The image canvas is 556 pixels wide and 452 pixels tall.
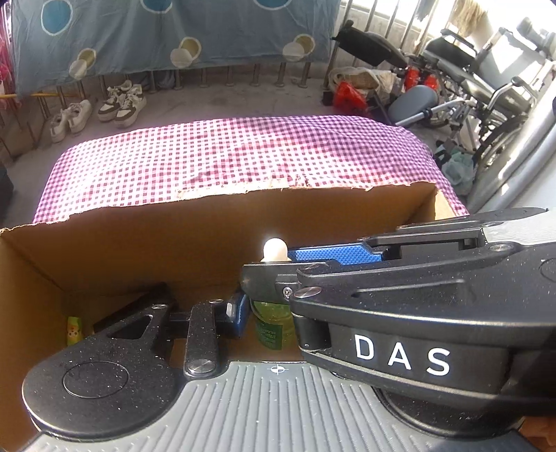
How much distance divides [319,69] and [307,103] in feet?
0.857

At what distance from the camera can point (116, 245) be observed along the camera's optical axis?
0.427 ft

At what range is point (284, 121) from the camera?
12.93 inches

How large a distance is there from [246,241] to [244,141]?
188 mm

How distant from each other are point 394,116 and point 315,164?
2.188 feet

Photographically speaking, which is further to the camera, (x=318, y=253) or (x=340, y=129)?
(x=340, y=129)

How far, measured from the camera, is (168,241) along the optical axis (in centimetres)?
13.8

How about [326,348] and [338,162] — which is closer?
[326,348]

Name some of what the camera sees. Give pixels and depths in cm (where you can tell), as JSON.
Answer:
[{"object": "small yellow-green packet", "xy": [74, 330], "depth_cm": 14.6}, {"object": "hanging blue sheet", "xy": [173, 35], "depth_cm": 86.0}, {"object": "wheelchair", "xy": [487, 80]}, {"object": "open cardboard box", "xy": [138, 250], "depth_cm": 13.9}]

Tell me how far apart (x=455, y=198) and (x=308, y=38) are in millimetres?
1155

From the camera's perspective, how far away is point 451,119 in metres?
0.734

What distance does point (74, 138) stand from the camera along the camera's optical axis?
870 millimetres

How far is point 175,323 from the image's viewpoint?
9.0 centimetres

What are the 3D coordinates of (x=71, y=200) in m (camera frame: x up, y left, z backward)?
(0.033, 0.235, -0.224)

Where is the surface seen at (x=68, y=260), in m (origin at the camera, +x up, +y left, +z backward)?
(-0.020, 0.137, -0.127)

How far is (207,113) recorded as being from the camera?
41.53 inches

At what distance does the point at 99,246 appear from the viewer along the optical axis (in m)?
0.126

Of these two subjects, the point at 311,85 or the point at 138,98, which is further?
the point at 311,85
